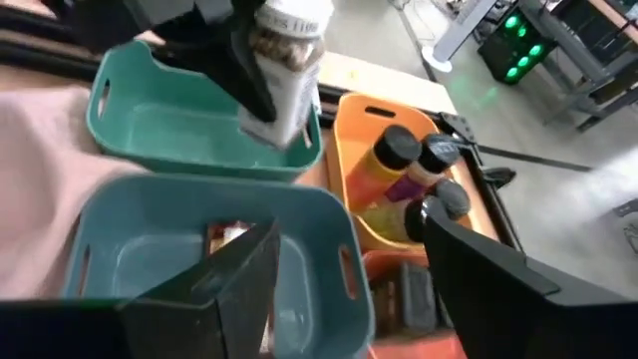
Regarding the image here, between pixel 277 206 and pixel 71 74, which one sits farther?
pixel 71 74

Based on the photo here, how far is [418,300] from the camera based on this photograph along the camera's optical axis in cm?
27.2

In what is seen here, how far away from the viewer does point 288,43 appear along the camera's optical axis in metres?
0.191

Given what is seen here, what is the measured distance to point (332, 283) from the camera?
0.305m

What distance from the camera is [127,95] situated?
0.343 m

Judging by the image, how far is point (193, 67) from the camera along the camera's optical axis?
0.196m

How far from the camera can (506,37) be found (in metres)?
3.107

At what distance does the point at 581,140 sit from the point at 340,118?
3.629 metres

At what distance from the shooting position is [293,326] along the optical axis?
30.1cm

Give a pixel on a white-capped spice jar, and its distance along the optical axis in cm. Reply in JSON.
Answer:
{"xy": [284, 65], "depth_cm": 20.0}

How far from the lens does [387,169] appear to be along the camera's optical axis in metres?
0.341

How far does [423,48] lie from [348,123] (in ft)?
8.961

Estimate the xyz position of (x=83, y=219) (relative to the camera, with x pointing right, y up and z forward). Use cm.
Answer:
(-15.2, -2.6, 20.9)

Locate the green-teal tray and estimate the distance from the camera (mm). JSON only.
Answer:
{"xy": [179, 126], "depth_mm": 378}

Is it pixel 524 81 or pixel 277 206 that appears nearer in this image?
pixel 277 206

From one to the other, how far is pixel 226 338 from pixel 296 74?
0.169 metres

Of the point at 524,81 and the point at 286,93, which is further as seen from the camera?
the point at 524,81

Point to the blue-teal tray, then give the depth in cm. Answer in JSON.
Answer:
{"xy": [150, 253], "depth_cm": 28.7}

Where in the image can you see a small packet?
[227,239]

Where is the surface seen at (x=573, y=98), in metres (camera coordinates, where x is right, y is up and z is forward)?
(2.267, 0.726, 2.847)

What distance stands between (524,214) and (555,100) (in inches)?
73.05
